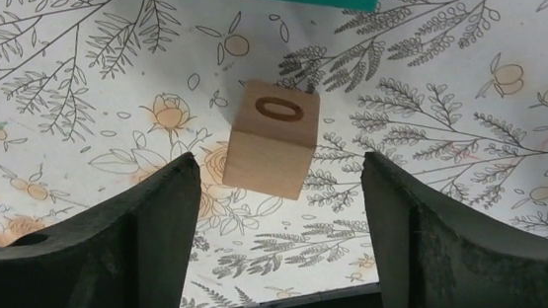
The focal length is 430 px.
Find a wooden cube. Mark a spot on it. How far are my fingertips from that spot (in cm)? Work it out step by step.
Where the fingertips would meet: pixel (281, 163), depth ≈ 14.9 cm
Wooden cube: pixel (272, 144), depth ≈ 15.1 cm
Forward = object depth - fingertip depth = 15.1 - 14.9 = 0.2 cm
Right of the fingertips ≈ -0.3 cm
Down from the fingertips ≈ -0.6 cm
Total distance = √(forward² + right² + down²) = √(0.2² + (-0.3)² + (-0.6)²) = 0.7 cm
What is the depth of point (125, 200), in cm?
10.0
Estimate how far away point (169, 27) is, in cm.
15.7
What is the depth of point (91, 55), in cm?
16.9
